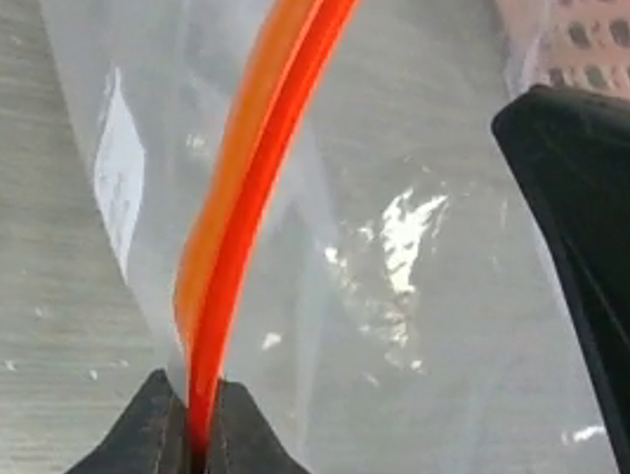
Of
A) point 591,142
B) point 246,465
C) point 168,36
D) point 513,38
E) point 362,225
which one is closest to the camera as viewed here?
point 246,465

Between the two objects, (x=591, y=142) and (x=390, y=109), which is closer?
(x=591, y=142)

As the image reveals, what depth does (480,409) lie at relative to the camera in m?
0.490

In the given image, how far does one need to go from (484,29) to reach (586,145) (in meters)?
0.307

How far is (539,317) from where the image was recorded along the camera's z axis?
1.682 feet

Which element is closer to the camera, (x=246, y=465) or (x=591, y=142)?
(x=246, y=465)

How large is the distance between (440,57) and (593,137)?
28.6 centimetres

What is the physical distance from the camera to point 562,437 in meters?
0.534

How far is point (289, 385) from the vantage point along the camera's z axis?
1.350 ft

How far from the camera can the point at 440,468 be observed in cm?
47.5

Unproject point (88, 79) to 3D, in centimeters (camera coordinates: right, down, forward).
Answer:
(-8.3, -5.8, 33.7)

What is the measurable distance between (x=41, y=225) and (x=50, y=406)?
0.228ft

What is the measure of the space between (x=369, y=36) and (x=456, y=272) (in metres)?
0.125

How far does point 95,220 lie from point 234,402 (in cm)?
23.3

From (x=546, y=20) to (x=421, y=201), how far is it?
0.098 m

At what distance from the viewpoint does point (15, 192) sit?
0.327 m

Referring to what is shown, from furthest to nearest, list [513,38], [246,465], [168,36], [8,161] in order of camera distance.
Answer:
1. [513,38]
2. [168,36]
3. [8,161]
4. [246,465]

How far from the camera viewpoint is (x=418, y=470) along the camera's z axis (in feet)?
1.529

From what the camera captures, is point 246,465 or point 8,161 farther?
point 8,161

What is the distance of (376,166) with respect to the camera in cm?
43.2

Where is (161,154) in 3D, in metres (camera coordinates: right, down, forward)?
(-0.059, -0.031, 0.352)

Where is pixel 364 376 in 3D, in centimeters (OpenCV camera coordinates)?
(2.3, 6.6, 43.8)

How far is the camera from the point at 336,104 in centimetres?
41.5
